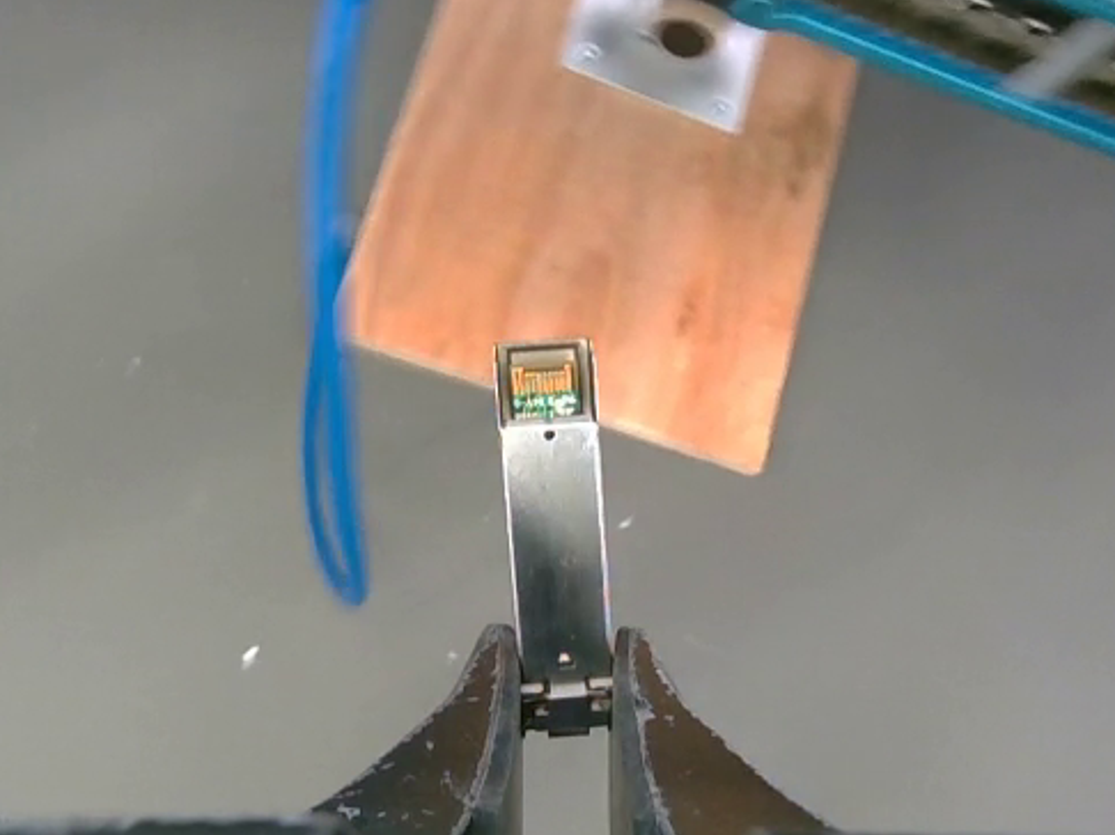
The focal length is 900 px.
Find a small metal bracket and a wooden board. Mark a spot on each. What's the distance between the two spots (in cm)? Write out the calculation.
Small metal bracket: at (632, 26), depth ≈ 46.5 cm
Wooden board: at (544, 205), depth ≈ 44.6 cm
Offset in the image plane ≈ 11.0 cm
Depth offset = 46.5 − 44.6 = 1.9 cm
Straight-line distance = √(offset in the image plane² + depth offset²) = √(11.0² + 1.9²) = 11.2 cm
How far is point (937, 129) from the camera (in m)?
0.513
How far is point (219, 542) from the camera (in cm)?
40.3
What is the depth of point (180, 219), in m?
0.414
